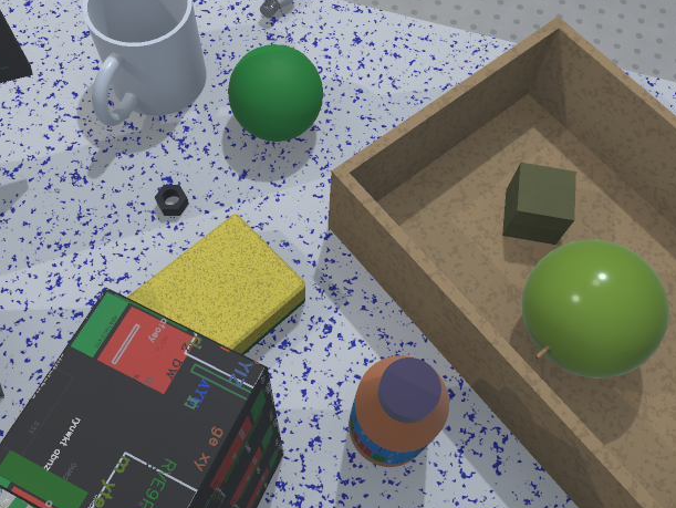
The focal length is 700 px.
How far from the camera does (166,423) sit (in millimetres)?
230

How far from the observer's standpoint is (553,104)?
0.52m

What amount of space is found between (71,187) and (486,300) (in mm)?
299

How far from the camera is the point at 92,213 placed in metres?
0.48

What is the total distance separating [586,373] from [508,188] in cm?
14.8

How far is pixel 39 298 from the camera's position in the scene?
1.500 feet

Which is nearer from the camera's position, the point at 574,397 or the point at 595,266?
the point at 595,266

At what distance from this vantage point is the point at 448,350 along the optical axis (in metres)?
0.44

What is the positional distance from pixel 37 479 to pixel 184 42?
330mm

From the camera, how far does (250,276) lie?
0.44 m

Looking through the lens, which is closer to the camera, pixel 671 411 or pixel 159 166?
pixel 671 411

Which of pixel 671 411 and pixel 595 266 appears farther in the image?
pixel 671 411

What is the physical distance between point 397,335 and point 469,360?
56 millimetres

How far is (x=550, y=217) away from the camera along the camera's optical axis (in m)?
0.45

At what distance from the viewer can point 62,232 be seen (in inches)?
18.78

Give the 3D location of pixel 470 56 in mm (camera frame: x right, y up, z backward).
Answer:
(106, 157, -555)

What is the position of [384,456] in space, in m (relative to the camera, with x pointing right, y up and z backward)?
(0.026, -0.113, -0.389)
